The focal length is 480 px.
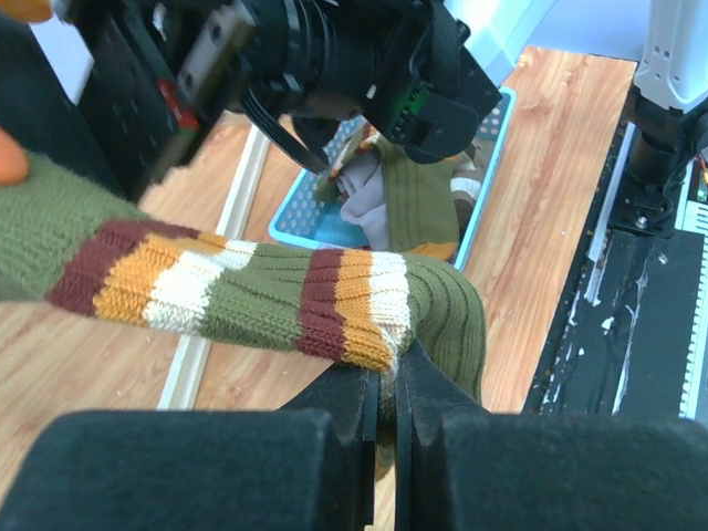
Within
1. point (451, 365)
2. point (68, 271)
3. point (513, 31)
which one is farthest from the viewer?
point (513, 31)

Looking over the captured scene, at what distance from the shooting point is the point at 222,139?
750 millimetres

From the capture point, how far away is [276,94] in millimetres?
200

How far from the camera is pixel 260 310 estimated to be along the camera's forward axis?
4.08 inches

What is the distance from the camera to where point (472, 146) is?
59.2 cm

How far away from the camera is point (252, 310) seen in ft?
0.339

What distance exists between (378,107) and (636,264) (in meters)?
0.403

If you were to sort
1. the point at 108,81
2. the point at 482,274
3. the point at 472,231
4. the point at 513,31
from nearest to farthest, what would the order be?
the point at 108,81, the point at 513,31, the point at 472,231, the point at 482,274

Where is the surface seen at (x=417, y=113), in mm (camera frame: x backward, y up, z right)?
(-247, 79, 33)

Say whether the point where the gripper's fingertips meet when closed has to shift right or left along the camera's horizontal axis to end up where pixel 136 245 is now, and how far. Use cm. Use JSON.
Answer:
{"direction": "left", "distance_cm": 5.8}

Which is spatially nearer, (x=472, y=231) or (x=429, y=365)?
(x=429, y=365)

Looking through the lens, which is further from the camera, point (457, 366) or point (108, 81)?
point (108, 81)

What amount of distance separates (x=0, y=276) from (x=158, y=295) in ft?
0.101

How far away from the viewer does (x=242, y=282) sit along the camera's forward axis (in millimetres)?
107

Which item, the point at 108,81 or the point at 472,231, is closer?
the point at 108,81

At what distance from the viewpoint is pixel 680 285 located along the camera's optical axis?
48.0 centimetres

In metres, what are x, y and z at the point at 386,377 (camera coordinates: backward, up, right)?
(-0.098, -0.023, 0.007)

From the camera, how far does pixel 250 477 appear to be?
32 millimetres

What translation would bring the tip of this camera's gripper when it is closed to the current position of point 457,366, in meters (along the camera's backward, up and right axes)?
(-0.008, -0.014, 0.023)

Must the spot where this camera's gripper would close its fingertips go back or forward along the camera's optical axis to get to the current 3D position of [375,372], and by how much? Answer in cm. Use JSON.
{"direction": "back", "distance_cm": 4.9}

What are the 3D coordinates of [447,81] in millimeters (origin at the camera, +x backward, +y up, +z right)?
(-247, 96, 49)

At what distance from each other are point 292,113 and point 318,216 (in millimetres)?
370

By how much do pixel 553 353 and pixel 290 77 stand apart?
0.393m

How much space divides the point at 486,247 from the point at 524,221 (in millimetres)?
62

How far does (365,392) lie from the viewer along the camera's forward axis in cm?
8.9

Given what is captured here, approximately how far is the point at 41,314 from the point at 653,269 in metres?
0.723

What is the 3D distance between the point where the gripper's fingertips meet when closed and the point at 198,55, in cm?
11.0
